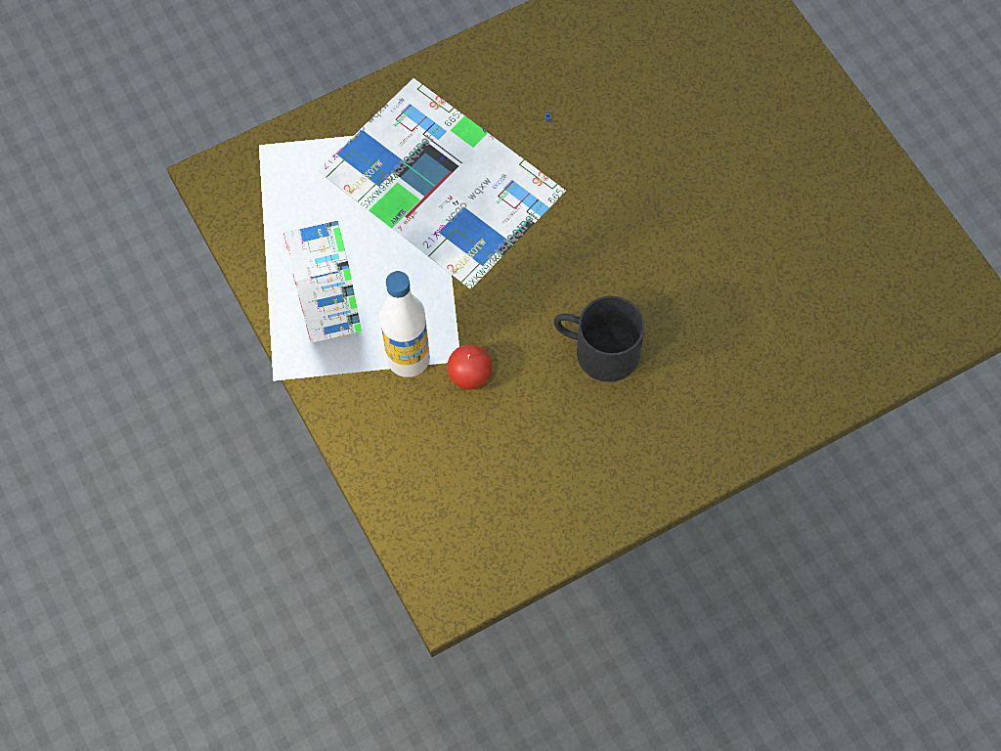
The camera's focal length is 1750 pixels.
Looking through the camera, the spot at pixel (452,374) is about 8ft away.
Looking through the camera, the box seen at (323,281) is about 8ft away.
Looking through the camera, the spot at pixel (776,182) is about 8ft away.
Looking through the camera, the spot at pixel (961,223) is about 11ft away.
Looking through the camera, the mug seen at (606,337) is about 8ft away.
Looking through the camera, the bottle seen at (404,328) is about 7ft away.
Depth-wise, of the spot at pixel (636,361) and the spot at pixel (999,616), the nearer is the spot at pixel (636,361).
